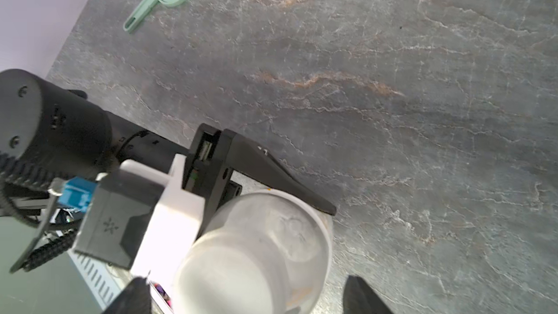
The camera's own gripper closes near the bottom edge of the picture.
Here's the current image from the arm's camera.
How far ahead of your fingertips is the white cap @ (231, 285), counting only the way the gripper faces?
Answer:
0.008 m from the fingertips.
